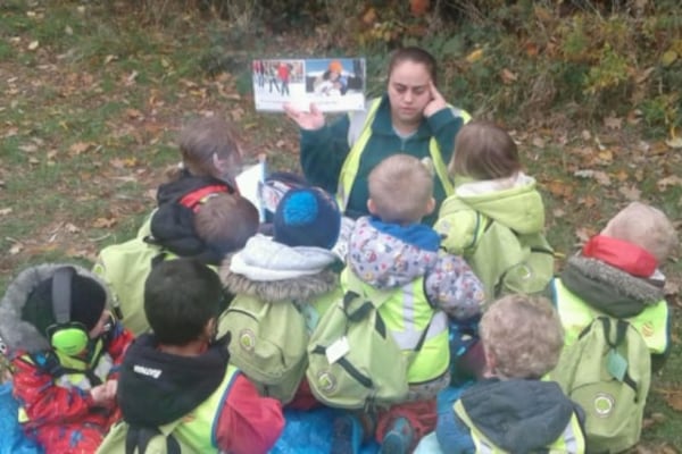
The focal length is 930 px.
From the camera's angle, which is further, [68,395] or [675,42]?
[675,42]

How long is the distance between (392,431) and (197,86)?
647 cm

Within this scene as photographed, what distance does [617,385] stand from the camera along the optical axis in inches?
157

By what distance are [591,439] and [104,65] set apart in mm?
7603

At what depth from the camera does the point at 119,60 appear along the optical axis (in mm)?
10188

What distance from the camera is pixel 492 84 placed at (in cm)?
872

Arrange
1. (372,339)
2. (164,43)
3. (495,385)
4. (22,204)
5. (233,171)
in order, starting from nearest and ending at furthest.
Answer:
(495,385), (372,339), (233,171), (22,204), (164,43)

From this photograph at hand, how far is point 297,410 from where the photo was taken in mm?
4398

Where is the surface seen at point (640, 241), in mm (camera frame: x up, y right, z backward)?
(-61, 1291, -3990)

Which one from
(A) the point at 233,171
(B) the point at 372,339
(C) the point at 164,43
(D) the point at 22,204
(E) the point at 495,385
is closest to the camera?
(E) the point at 495,385

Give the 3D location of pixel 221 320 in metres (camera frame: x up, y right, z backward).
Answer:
(-0.41, -0.52, -4.03)

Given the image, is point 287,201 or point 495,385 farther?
point 287,201

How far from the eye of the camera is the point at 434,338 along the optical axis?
3.94 meters

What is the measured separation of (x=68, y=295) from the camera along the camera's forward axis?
368 centimetres

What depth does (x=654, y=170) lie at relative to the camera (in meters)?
7.53

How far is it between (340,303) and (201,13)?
7.89 metres

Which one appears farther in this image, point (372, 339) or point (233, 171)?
point (233, 171)

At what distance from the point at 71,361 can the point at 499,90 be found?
5.75 meters

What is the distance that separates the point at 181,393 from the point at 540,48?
6.40 metres

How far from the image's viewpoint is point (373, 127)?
16.7 ft

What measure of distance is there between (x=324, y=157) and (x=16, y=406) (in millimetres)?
2085

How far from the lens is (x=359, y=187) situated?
508 cm

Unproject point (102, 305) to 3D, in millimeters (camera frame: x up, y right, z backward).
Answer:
(-323, -974, -3787)
